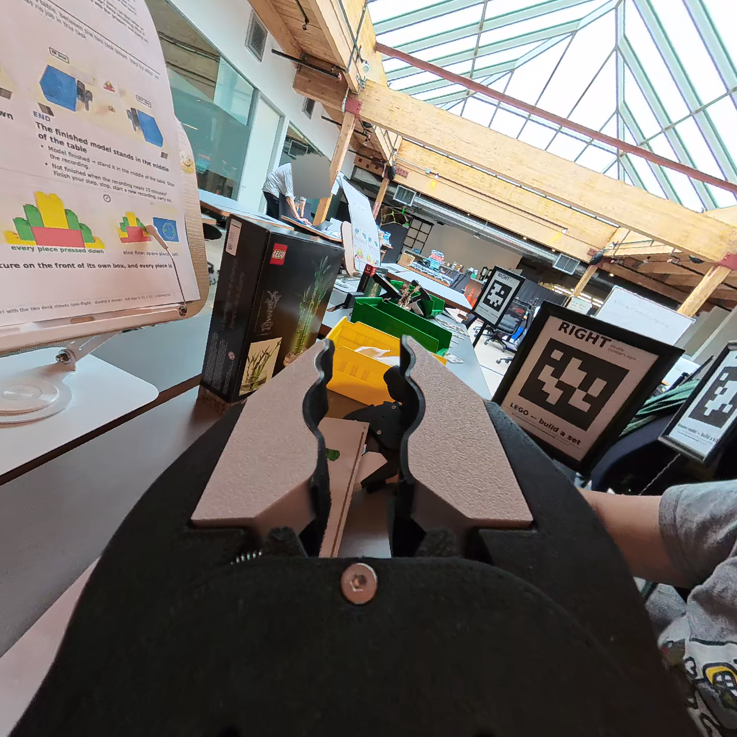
Q1. Can you measure the black set box at (271, 319) to the sheet stand at (87, 159), in cm?
A1. Straight line: 22.1 cm.

Q2. The black set box at (271, 319) closer than 90 cm to the lens? Write 1 for yes and 0 for no.
A2. 1

Q3. Determine whether point (600, 23) is located at a distance greater than 300 cm from the camera. Write 1 for yes and 0 for no.
A3. 1

Q4. I'd like the distance from the camera to the sheet stand at (87, 159). Use cm.
A4. Roughly 27.0 cm.

Q5. How far into the scene is point (197, 306), counting from the camera, in cm?
A5. That's 40.9 cm.

